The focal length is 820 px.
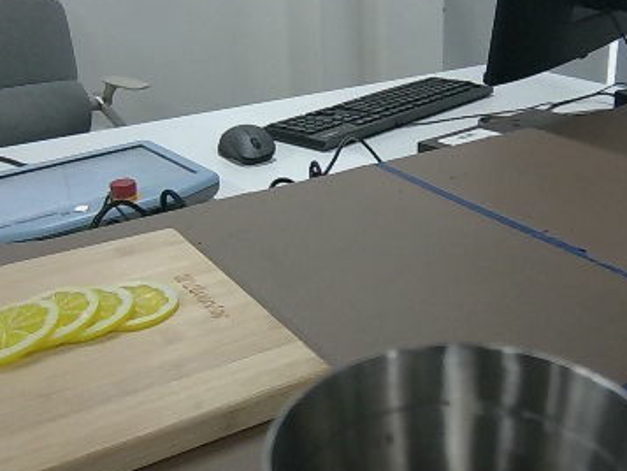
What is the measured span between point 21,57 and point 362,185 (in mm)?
1789

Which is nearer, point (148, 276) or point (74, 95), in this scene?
point (148, 276)

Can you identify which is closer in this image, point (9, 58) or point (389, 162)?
point (389, 162)

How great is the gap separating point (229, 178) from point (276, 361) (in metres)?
0.682

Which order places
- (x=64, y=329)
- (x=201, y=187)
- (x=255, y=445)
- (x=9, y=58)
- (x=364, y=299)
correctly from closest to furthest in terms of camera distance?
(x=255, y=445)
(x=64, y=329)
(x=364, y=299)
(x=201, y=187)
(x=9, y=58)

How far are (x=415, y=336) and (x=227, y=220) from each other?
242 mm

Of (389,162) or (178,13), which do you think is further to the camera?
(178,13)

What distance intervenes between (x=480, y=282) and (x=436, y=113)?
2.760ft

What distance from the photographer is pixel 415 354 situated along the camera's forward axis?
26.1 centimetres

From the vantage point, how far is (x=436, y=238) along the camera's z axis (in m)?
0.615

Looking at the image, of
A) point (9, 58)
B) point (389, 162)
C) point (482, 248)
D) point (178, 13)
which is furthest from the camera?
point (178, 13)

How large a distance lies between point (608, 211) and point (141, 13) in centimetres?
216.1

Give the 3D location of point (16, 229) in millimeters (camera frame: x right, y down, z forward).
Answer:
(-307, -6, 878)

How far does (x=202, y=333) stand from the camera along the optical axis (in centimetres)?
46.2

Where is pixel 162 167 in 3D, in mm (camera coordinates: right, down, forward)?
(-189, -85, 1049)

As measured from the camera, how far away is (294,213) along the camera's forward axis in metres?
0.676

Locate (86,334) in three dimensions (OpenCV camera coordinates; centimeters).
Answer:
(-12.3, 5.4, 45.7)

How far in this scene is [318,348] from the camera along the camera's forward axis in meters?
0.474

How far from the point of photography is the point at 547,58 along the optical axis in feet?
3.253

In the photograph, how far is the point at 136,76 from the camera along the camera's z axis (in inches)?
102.52

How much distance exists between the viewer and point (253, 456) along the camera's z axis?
1.269ft

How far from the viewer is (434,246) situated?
0.601m

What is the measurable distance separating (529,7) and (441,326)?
55.2 centimetres
